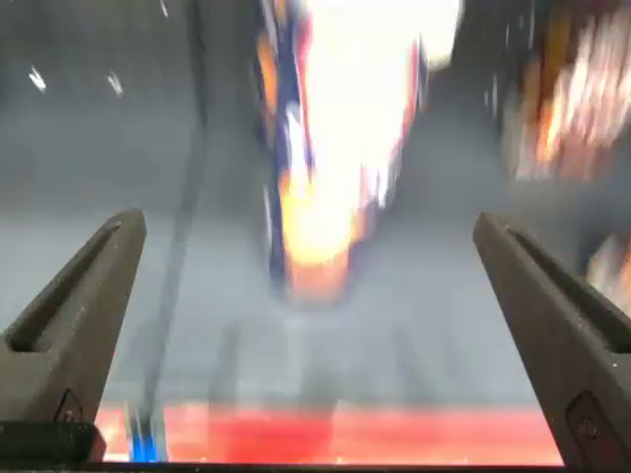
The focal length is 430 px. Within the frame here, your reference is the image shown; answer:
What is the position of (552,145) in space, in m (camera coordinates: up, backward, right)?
(0.078, -0.381, 0.202)

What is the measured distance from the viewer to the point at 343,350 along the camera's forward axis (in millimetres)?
272

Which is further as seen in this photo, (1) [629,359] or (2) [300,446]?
(2) [300,446]

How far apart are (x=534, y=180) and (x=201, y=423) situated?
1.099 feet

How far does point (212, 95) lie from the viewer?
0.401 m

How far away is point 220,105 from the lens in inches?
15.87

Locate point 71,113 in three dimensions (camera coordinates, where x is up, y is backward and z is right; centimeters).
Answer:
(11.6, -38.3, -22.9)

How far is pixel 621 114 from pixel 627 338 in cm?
36.7

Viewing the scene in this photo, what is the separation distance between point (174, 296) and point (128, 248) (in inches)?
7.51

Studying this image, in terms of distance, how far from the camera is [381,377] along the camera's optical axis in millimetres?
263

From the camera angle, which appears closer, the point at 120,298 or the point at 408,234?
the point at 120,298

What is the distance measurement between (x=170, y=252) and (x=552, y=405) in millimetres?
265

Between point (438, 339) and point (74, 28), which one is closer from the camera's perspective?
point (438, 339)

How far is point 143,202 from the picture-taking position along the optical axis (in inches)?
13.05

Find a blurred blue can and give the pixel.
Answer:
(317, 171)

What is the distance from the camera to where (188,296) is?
28.5cm

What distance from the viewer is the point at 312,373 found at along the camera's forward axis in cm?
26.0

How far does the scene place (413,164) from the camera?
386 millimetres
